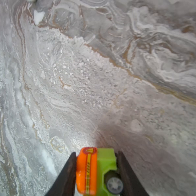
Question: How far is the truck near (96,169) from the end of the gripper fingers in cm?
Answer: 1.5 centimeters.

